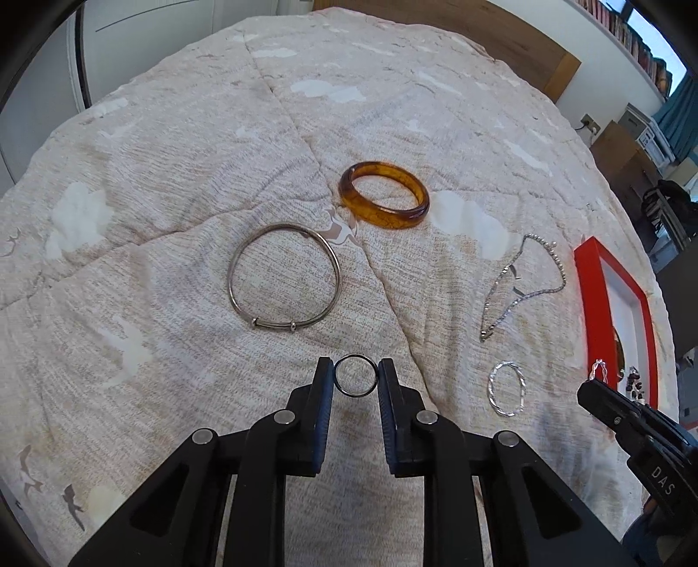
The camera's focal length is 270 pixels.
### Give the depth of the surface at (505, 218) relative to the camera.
9.3 inches.

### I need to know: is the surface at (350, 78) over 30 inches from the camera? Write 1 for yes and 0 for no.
0

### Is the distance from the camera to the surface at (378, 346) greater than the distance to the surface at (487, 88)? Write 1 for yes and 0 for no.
0

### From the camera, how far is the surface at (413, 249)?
7.3 inches from the camera.

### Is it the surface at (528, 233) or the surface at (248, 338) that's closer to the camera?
The surface at (248, 338), by the look of it.

